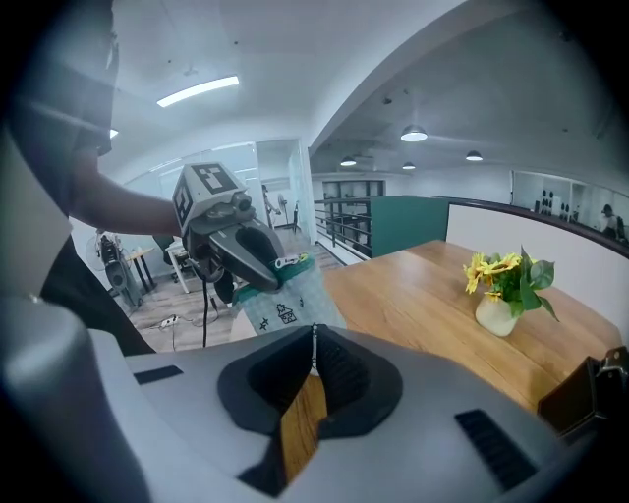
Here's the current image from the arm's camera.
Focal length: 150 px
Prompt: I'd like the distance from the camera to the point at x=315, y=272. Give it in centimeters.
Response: I'd estimate 16.9 centimeters.

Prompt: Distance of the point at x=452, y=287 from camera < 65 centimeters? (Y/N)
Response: Y

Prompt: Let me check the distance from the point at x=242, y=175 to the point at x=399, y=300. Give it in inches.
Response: Just about 128.2 inches.

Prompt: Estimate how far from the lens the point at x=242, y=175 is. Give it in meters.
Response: The point at x=242, y=175 sits about 2.581 meters away.

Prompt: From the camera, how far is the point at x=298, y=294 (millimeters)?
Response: Around 169 millimeters.

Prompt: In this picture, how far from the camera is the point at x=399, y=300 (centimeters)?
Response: Around 34.9 centimeters.

